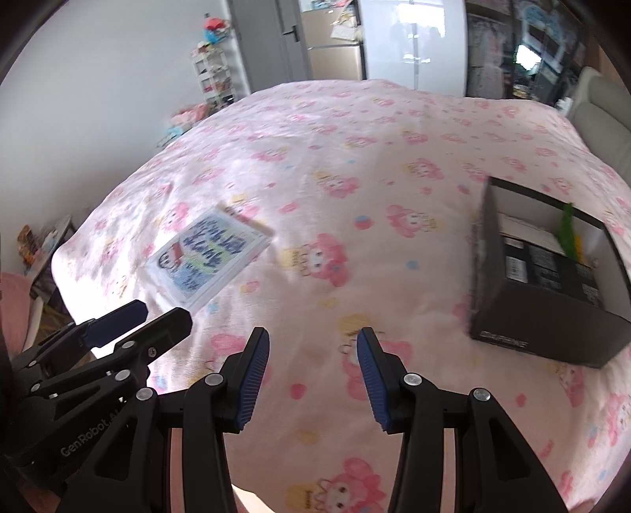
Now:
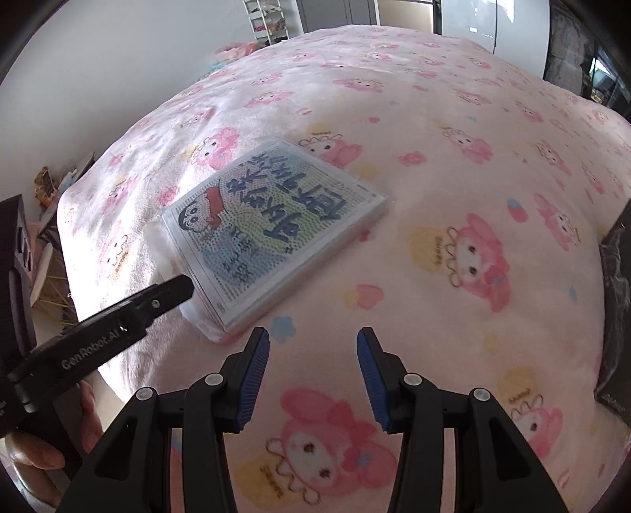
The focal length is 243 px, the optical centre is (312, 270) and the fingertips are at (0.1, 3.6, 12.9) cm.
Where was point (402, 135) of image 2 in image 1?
[287, 193]
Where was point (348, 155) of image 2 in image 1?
[251, 214]
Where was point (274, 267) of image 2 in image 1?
[208, 281]
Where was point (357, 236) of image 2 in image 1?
[252, 259]
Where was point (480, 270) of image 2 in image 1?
[323, 264]
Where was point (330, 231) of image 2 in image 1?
[235, 259]
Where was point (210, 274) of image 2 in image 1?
[177, 288]
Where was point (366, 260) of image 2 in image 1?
[253, 271]
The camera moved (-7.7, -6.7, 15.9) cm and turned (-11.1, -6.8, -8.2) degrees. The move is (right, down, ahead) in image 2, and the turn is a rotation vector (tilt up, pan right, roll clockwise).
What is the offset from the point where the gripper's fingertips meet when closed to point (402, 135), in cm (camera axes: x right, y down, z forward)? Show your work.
In image 1: (287, 193)
Lens distortion: too large to triangulate
Depth by eye: about 24.5 cm
Right of the camera: about 10.9 cm
Down from the camera: about -16.1 cm
From the fingertips = (right, down, depth) - fingertips = (10.9, -16.1, 24.5) - (0.1, 3.6, 12.9) = (10.8, -19.7, 11.6) cm
Is that point where the fingertips would close? no
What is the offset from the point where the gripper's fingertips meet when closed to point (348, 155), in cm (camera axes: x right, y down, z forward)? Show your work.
In image 1: (251, 214)
Lens distortion: too large to triangulate
Depth by eye: about 23.7 cm
Right of the camera: about 3.9 cm
Down from the camera: about -12.2 cm
From the fingertips = (right, down, depth) - fingertips = (3.9, -12.2, 23.7) - (0.1, 3.6, 12.9) = (3.8, -15.8, 10.8) cm
Is that point where the fingertips would close? no
